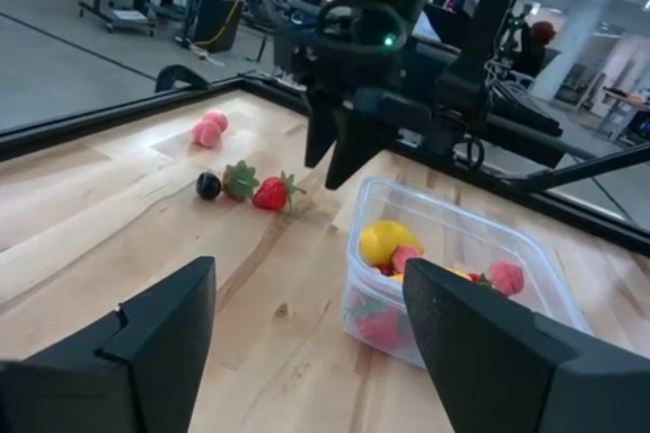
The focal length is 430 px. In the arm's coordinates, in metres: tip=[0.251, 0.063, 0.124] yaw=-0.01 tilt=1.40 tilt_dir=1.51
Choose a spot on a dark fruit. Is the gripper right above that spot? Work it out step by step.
Dark fruit: pixel (209, 185)
Spot straight below the gripper: below the picture
Gap right in the picture ≈ -0.037 m
Gap up in the picture ≈ 0.299 m
Picture right, in the arm's axes = (cos(yaw), sin(yaw)) = (cos(-0.01), sin(-0.01)) = (1.000, -0.010)
Picture up, in the arm's axes = (-sin(yaw), cos(yaw)) = (0.010, 1.000)
Move = gap right · picture right + gap up · picture up = -0.037 · (1.000, -0.010) + 0.299 · (0.010, 1.000) = (-0.034, 0.299) m
New position = tip + move = (0.251, 0.063) + (-0.034, 0.299) = (0.217, 0.362) m
Distance to move = √((-0.034)² + 0.299²) = 0.301 m
Lined up (within 0.02 m)? 0.301 ≥ 0.02, so no
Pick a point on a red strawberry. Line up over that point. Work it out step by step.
Red strawberry: pixel (276, 190)
Spot straight below the gripper: below the picture
Gap right in the picture ≈ 0.032 m
Gap up in the picture ≈ 0.309 m
Picture right, in the arm's axes = (cos(yaw), sin(yaw)) = (cos(-0.01), sin(-0.01)) = (1.000, -0.010)
Picture up, in the arm's axes = (-sin(yaw), cos(yaw)) = (0.010, 1.000)
Move = gap right · picture right + gap up · picture up = 0.032 · (1.000, -0.010) + 0.309 · (0.010, 1.000) = (0.035, 0.309) m
New position = tip + move = (0.251, 0.063) + (0.035, 0.309) = (0.286, 0.372) m
Distance to move = √(0.035² + 0.309²) = 0.311 m
Lined up to begin with (within 0.02 m)? 0.311 ≥ 0.02, so no
